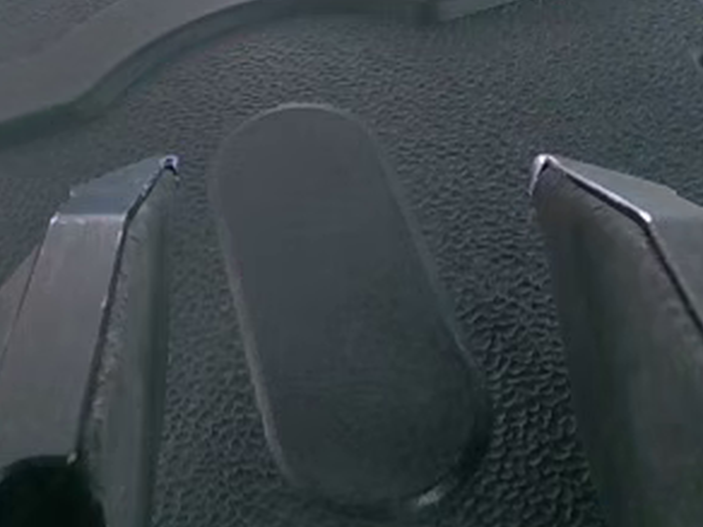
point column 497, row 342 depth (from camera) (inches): 4
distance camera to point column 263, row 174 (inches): 5
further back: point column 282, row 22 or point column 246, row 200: point column 282, row 22
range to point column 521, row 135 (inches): 5
